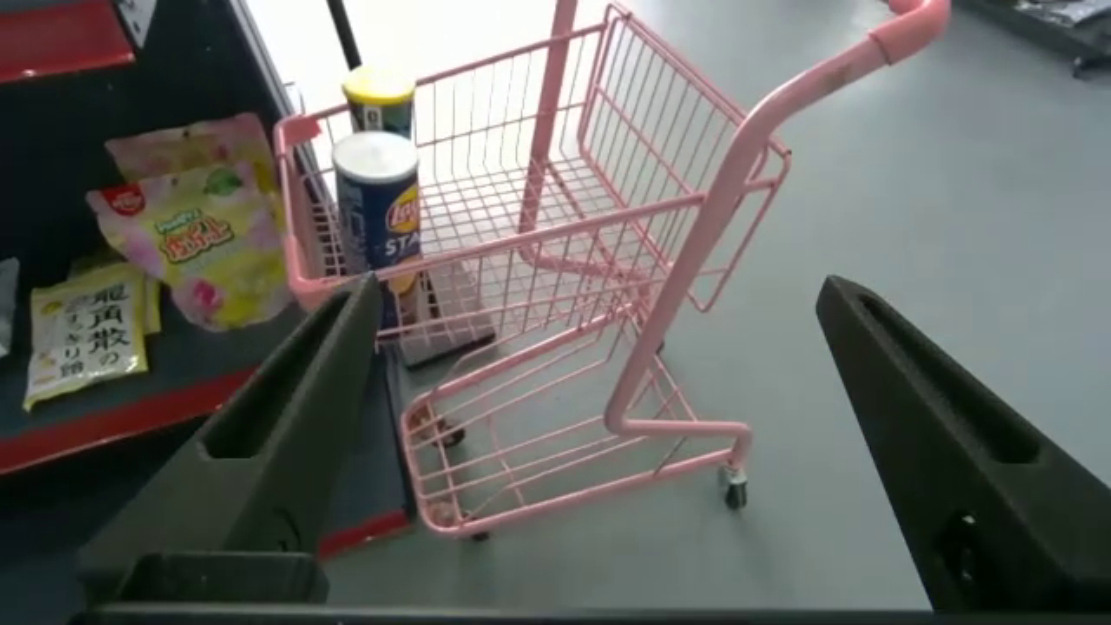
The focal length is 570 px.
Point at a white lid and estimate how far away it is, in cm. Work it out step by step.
Location: (375, 157)
Edge pixels: (332, 157), (417, 157)
Size in pixels = 417 - 332 = 85 px
Physical size ~ 6.5 cm
Distance from the camera = focal length * physical size / size in pixels = 570 * 6.5 / 85 = 43.6 cm
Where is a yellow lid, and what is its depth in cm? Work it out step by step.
Location: (379, 87)
Edge pixels: (344, 82), (413, 90)
Size in pixels = sqrt((413 - 344)**2 + (90 - 82)**2) = 69 px
Physical size ~ 6.3 cm
Distance from the camera = focal length * physical size / size in pixels = 570 * 6.3 / 69 = 52.0 cm
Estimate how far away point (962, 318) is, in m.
1.402
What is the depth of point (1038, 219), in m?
1.623
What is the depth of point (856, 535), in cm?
105.4
